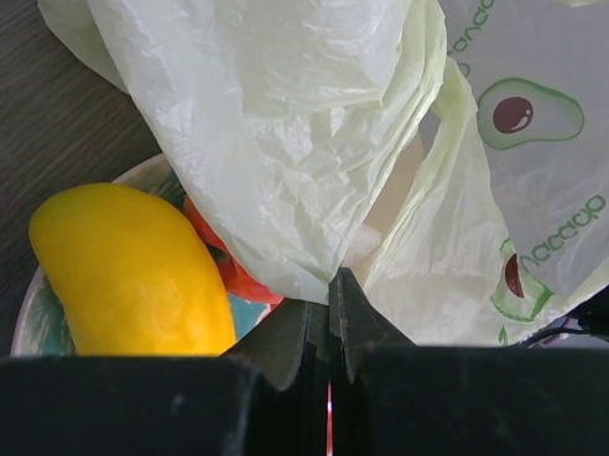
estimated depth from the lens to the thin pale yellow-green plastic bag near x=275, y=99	13 cm
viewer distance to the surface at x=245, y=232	12 cm
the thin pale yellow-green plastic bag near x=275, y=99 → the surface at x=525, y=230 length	17 cm
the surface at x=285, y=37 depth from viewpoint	13 cm
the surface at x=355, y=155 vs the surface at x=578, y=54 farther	The surface at x=578, y=54
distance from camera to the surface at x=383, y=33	14 cm
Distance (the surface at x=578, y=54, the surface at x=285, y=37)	21 cm
